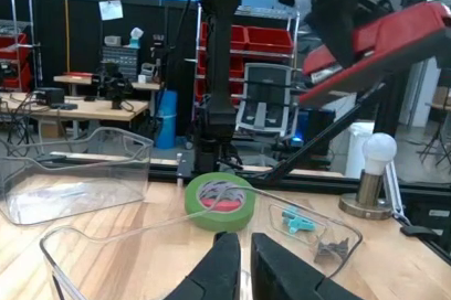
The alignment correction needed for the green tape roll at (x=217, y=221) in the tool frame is 0.7 cm to the left and 17.6 cm down.
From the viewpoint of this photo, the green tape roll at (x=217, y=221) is 54.6 cm away.
